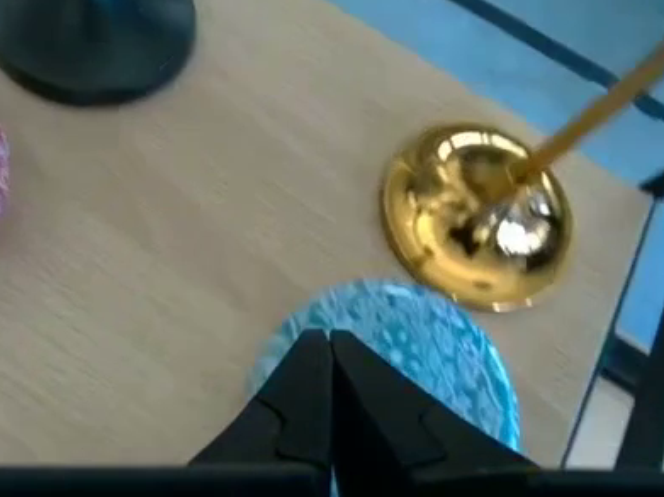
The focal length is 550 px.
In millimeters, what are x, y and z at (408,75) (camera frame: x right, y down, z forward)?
(28, -64, 208)

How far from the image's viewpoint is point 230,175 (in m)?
0.176

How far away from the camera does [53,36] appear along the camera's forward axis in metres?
0.162

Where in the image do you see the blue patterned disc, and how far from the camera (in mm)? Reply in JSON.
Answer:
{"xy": [461, 358], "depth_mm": 136}

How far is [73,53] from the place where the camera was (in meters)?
0.164

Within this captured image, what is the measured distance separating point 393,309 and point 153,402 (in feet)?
0.229

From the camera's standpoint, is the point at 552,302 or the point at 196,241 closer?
the point at 196,241

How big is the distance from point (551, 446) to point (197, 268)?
120 mm

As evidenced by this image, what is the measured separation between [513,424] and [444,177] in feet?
0.264

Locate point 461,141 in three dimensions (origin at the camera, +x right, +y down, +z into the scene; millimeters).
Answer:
(43, -36, 191)

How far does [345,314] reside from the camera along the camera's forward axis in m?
0.137

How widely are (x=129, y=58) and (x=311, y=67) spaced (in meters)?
0.064

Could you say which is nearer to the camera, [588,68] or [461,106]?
[461,106]

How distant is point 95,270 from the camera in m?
0.155

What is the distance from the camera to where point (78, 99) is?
16.8 centimetres

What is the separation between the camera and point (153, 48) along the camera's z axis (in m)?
0.173

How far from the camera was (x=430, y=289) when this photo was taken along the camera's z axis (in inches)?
7.04

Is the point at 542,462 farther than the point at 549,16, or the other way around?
the point at 549,16
